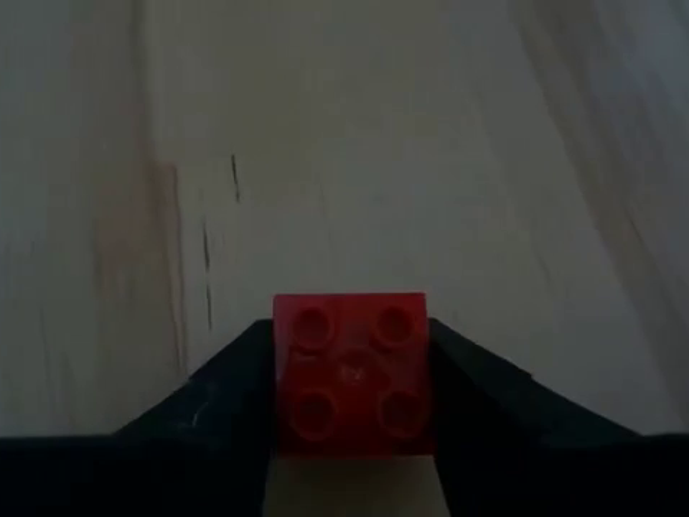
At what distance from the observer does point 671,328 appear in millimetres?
116

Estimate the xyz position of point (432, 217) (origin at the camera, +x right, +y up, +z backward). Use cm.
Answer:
(2.2, 1.0, -12.1)

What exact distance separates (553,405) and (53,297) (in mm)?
110

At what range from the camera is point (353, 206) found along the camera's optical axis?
121 millimetres

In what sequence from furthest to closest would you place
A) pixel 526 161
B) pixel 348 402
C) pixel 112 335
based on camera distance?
1. pixel 526 161
2. pixel 112 335
3. pixel 348 402

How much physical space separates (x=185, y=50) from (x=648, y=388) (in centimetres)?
14.9

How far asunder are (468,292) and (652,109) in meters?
0.077

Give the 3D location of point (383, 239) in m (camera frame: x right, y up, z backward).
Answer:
(0.010, 0.005, -0.119)

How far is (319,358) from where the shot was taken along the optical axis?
0.291 ft

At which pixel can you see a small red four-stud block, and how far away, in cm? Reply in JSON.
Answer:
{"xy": [352, 391], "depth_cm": 8.7}

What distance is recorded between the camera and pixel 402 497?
0.100 m

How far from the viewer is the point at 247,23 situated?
5.45 inches

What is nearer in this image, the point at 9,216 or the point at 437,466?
the point at 437,466

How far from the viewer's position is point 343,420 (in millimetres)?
86

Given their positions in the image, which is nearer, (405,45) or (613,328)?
(613,328)

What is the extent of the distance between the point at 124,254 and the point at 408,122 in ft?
0.274

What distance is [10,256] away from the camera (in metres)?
0.112

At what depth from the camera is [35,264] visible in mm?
111
